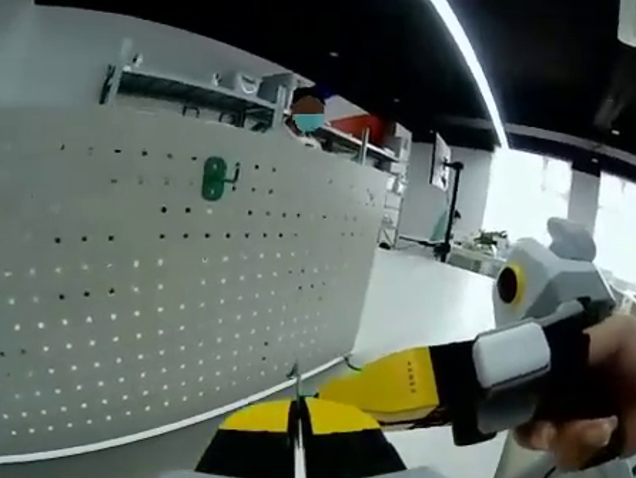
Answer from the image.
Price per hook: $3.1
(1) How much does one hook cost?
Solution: $3.1
(2) Along the viewing direction, how far away is point (147, 100), in cm? Just the number.
Solution: 212.3
(3) how far away is the white pegboard at (124, 286) from the camera in this shot
Report lengths in cm. Just the number.
Solution: 23.9
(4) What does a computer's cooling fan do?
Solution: It moves air through the computer to keep its parts from overheating.
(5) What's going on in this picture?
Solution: A yellow and black gripper is in front of a pale perforated board in a bright room, with a hand at the right and a person in a face mask behind the board.
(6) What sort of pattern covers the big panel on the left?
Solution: Rows of small round holes
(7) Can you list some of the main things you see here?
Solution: Pegboard, green hook, shelves, masked person, gripper, hand, windows
(8) How far off is the point at (437, 290) from whoever took this picture, in cm? Just the number.
Solution: 120.7
(9) Which sits further from the lens, point (131, 204) or point (144, 56)?
Solution: point (144, 56)
